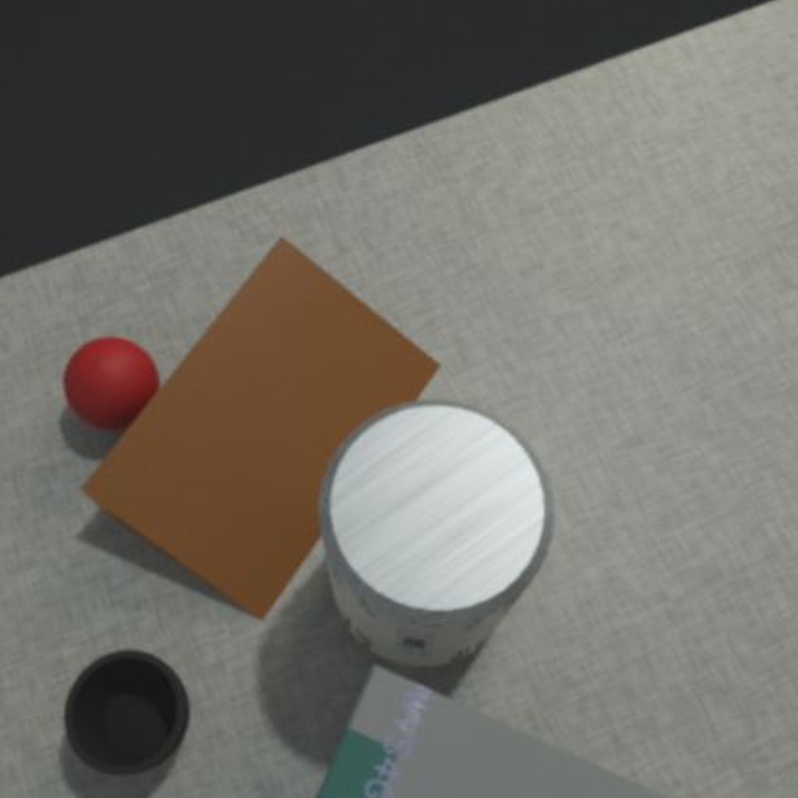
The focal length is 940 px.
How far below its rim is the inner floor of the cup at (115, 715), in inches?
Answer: Roughly 1 inch.
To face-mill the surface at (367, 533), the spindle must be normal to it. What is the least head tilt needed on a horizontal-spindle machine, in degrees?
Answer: Roughly 90 deg.
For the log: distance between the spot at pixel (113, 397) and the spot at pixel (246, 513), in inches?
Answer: Roughly 3 inches.
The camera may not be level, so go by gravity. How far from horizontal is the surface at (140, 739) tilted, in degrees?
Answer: Roughly 0 deg.
